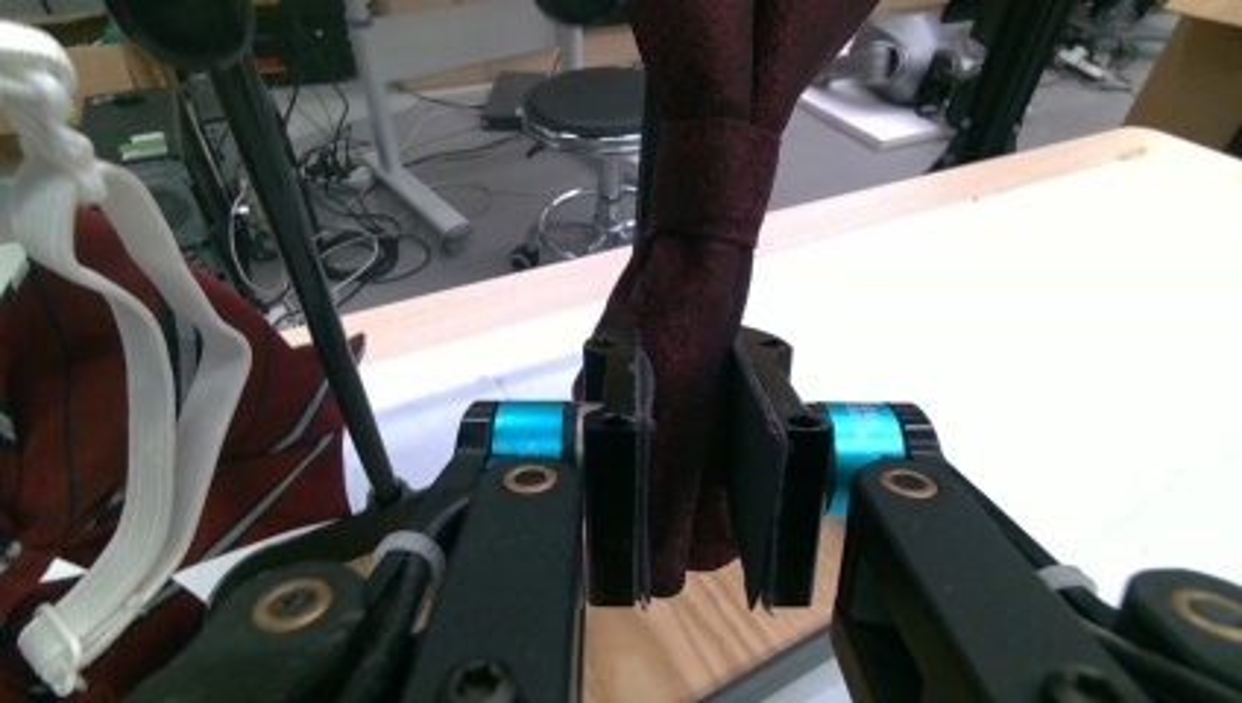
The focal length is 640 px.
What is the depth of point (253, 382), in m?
0.146
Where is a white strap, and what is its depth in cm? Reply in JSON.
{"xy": [74, 628], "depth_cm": 11.6}
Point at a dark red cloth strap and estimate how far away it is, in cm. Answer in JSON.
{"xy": [719, 153], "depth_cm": 7.4}
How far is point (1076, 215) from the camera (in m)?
0.412
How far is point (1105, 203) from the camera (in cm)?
42.4
